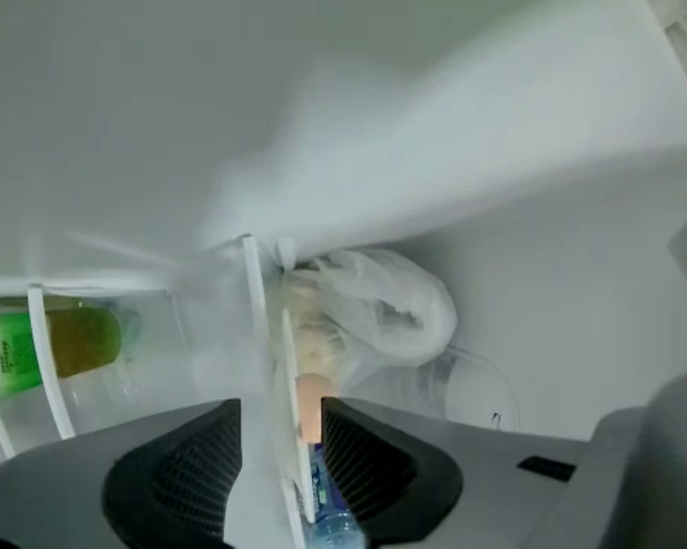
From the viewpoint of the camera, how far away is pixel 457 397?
24.9 cm

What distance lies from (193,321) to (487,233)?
1.440 feet

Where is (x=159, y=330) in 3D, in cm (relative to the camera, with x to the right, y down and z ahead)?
(-33.4, 10.5, 33.7)

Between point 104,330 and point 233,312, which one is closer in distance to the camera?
point 104,330

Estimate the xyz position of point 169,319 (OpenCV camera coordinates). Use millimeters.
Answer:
(-313, 83, 342)

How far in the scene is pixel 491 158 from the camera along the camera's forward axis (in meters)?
0.087

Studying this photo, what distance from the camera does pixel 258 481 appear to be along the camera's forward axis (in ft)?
1.064

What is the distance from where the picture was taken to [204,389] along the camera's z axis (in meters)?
0.355

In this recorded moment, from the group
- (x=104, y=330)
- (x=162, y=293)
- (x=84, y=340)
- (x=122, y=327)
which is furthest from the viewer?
(x=162, y=293)

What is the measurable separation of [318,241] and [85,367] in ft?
1.138

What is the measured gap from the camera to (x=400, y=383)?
37.5 cm

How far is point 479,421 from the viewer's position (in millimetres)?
218

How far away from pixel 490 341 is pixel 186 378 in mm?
473

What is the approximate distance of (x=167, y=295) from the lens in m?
0.336

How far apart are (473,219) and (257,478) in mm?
528

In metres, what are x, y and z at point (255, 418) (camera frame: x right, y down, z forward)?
(-0.156, 0.276, 0.374)

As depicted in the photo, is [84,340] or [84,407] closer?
[84,340]

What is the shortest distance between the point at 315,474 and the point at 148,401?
0.347 meters

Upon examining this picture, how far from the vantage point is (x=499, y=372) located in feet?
0.673

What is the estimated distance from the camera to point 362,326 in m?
0.259

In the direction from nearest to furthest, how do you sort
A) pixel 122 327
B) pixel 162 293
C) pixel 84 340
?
pixel 84 340 → pixel 122 327 → pixel 162 293

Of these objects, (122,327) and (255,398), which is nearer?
(122,327)

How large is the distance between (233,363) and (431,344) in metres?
0.331
